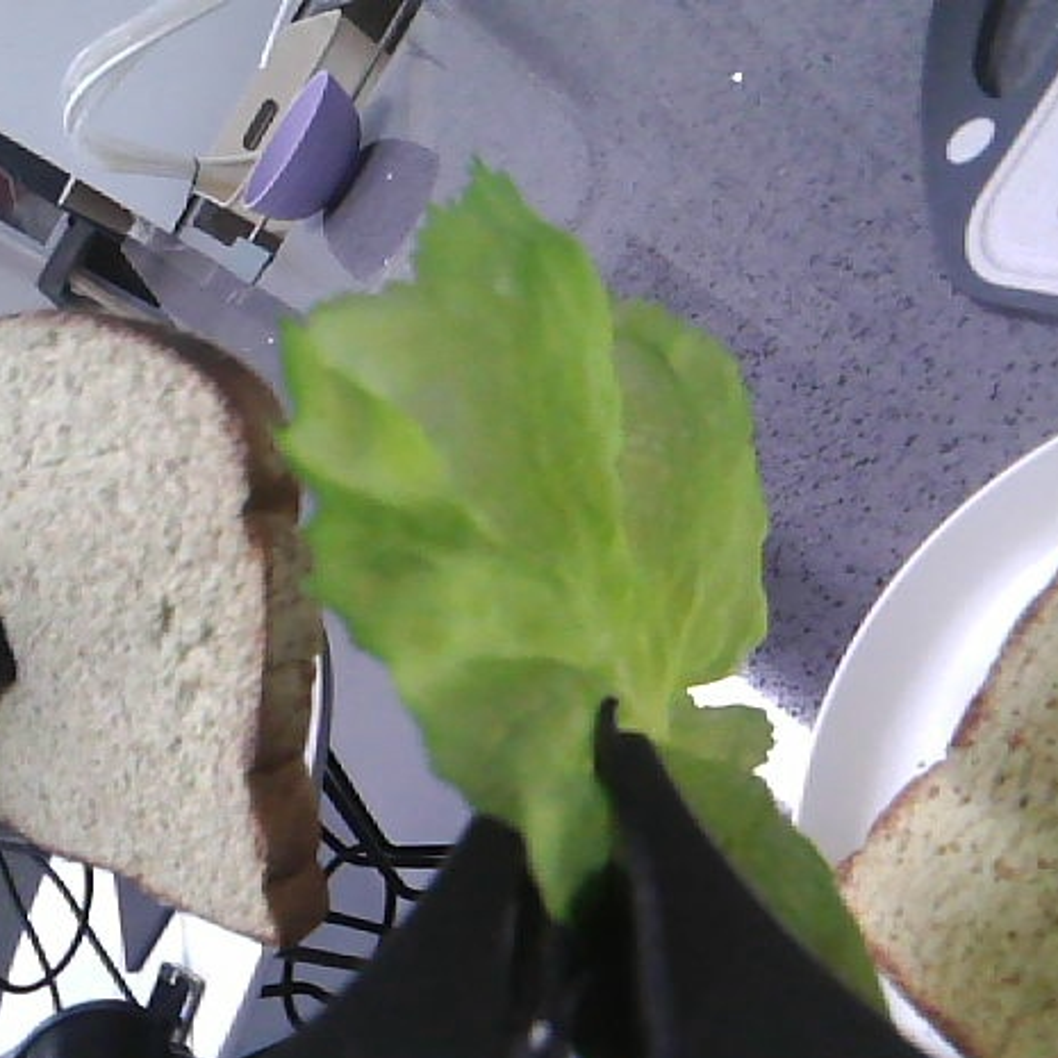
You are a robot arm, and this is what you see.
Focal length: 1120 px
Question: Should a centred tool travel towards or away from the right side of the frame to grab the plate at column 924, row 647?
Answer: towards

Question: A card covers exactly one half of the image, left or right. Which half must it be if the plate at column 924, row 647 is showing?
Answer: left

